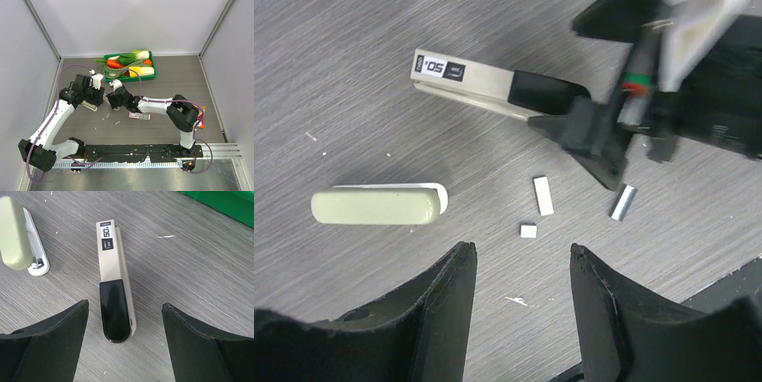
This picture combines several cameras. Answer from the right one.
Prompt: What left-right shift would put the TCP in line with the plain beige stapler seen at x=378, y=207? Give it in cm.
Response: 11.5 left

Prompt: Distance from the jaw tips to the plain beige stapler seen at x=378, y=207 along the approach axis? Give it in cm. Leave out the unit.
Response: 9.0

